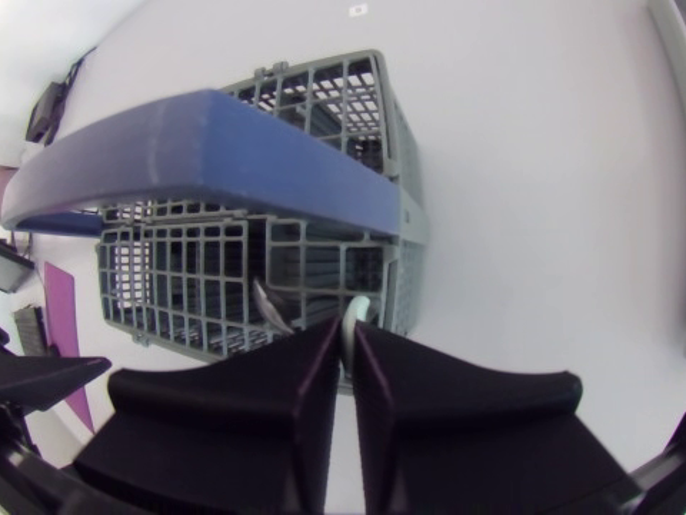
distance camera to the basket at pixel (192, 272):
6.3 inches
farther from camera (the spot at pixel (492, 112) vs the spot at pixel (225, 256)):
the spot at pixel (492, 112)
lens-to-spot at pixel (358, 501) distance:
9.8 inches
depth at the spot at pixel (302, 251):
4.8 inches
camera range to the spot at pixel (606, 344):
7.0 inches
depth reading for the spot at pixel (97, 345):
16.5 inches
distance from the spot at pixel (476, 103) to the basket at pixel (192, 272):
9.0 inches
